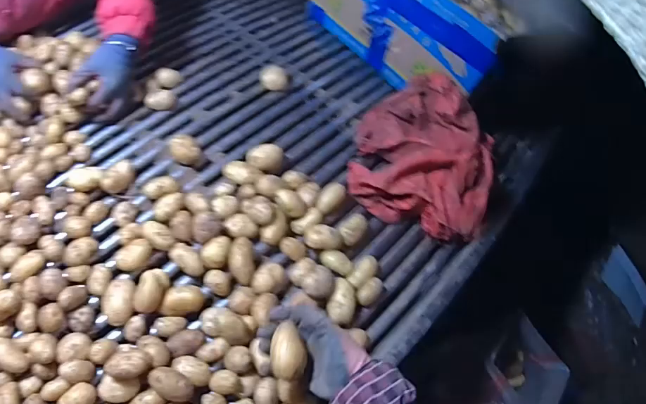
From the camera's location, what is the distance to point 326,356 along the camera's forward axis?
1.515 ft

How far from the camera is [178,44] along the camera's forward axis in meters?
0.83

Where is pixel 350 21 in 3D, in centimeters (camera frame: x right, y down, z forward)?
(7.6, -38.9, 88.8)

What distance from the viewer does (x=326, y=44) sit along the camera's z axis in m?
0.96

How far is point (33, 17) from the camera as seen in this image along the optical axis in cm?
66.4

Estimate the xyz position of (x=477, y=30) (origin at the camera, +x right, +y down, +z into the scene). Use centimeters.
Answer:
(28.8, -30.2, 69.4)

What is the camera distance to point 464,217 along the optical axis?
729mm

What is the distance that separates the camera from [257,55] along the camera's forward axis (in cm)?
89.1

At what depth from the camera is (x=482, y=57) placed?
2.372 ft

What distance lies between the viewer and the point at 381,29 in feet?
2.79

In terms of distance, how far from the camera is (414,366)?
117.2 centimetres

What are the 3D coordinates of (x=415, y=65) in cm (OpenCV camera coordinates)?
(19.7, -27.6, 84.1)
